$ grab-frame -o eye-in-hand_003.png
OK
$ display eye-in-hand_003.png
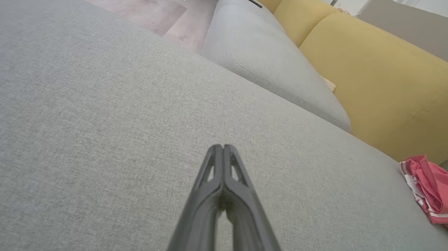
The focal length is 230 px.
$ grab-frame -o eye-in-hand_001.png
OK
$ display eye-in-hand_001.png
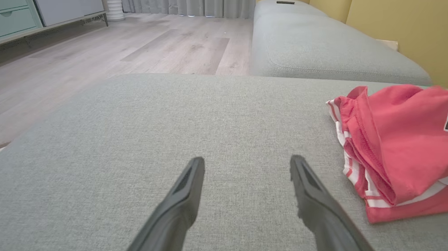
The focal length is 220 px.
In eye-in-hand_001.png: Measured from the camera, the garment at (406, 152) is 19 cm away.
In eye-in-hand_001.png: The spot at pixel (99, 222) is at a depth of 19 cm.
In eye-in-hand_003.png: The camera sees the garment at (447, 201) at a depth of 43 cm.
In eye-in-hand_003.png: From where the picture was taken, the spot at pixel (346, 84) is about 105 cm away.
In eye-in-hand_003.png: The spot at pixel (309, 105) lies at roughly 76 cm from the camera.
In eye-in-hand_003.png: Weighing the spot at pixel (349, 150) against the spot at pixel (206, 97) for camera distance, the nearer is the spot at pixel (206, 97).
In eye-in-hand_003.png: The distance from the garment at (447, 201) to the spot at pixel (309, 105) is 43 cm.
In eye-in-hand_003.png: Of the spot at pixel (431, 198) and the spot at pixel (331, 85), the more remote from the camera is the spot at pixel (331, 85).
